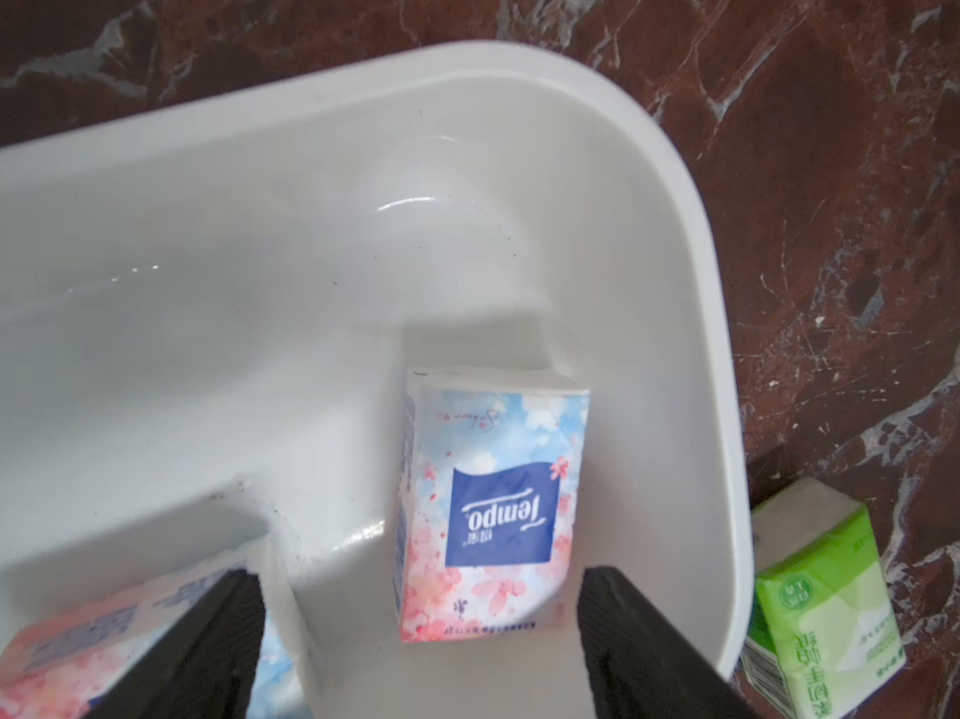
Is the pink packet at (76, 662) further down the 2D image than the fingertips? yes
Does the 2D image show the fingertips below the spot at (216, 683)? no
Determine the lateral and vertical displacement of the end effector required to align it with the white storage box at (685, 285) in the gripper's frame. right by 56 mm; up by 54 mm
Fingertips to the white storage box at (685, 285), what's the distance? about 82 mm
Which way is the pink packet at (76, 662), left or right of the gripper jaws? left
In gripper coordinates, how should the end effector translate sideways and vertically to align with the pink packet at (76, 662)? left by 87 mm; down by 33 mm
